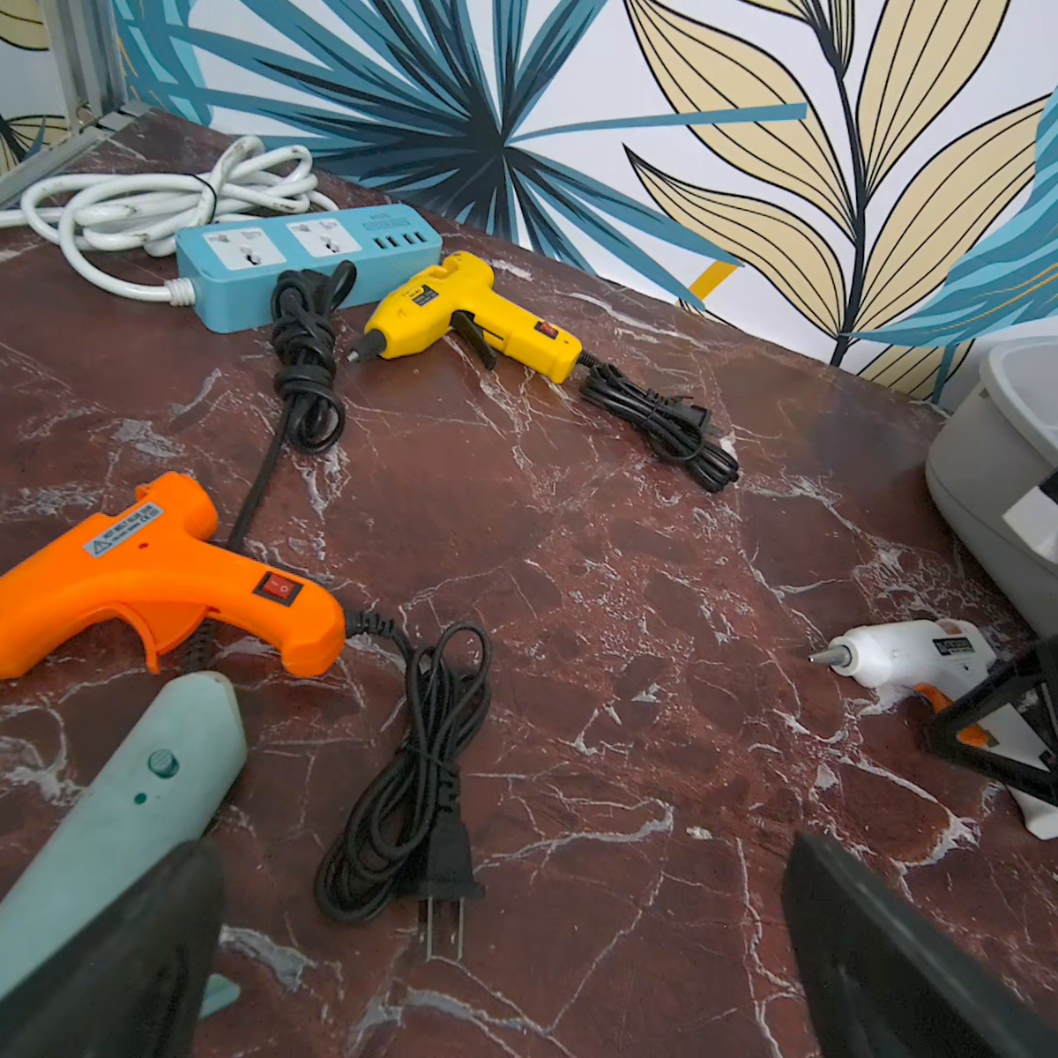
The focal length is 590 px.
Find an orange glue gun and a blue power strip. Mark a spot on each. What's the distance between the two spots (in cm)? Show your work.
Orange glue gun: pixel (137, 567), depth ~ 21.6 cm
Blue power strip: pixel (231, 258), depth ~ 32.6 cm
Gap in the image plane ~ 15.3 cm
Depth gap = 32.6 - 21.6 = 11.0 cm
Straight-line distance = sqrt(gap in the image plane**2 + depth gap**2) = sqrt(15.3**2 + 11.0**2) = 18.8 cm
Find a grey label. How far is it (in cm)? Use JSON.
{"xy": [143, 516], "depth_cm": 23.1}
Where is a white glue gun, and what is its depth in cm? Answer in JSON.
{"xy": [930, 655], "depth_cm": 30.9}
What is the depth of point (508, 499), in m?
0.33
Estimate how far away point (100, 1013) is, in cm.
6.8
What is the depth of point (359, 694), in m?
0.24
